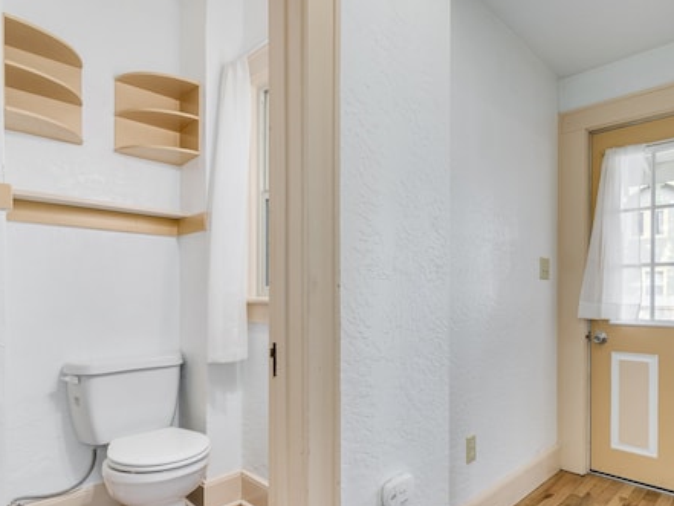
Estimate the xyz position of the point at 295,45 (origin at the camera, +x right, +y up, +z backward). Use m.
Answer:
(-0.10, 0.52, -1.16)

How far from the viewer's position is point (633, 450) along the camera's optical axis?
7.07 ft

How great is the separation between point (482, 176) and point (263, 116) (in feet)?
3.82

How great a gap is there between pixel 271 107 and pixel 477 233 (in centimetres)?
111

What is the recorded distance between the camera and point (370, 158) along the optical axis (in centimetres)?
128

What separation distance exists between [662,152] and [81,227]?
2860 millimetres

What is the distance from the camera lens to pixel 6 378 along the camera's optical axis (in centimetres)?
194

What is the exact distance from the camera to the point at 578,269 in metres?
2.38

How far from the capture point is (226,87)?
222cm

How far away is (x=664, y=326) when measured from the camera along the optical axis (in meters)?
2.08

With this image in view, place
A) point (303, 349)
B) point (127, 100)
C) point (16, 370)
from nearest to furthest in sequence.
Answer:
1. point (303, 349)
2. point (16, 370)
3. point (127, 100)

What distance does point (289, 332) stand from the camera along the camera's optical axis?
1.13 meters

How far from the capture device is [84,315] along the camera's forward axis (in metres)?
2.15

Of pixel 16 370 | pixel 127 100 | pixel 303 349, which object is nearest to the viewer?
pixel 303 349

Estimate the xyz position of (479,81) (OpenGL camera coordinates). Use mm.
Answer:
(654, 773, -1997)

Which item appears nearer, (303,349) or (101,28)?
(303,349)

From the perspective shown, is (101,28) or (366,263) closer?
(366,263)

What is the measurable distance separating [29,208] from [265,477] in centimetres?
156

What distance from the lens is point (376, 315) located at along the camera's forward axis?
126 centimetres

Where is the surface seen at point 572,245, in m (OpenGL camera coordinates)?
(1.35, 0.04, -2.41)

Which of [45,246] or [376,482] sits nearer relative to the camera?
[376,482]

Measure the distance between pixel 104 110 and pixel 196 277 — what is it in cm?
89

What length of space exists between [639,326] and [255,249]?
6.72ft
